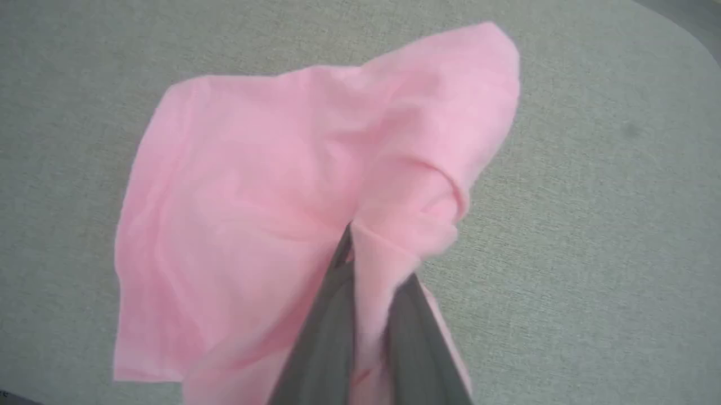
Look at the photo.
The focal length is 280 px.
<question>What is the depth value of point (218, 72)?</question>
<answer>18.1 cm</answer>
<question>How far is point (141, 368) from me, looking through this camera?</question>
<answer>15.3 cm</answer>
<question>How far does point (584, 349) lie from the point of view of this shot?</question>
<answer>18.0 cm</answer>
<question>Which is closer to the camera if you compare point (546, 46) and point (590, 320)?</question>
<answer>point (590, 320)</answer>
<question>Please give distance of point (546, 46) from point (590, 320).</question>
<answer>20.8 cm</answer>
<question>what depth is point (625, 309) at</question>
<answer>18.7 cm</answer>
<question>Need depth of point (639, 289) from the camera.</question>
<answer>19.0 cm</answer>
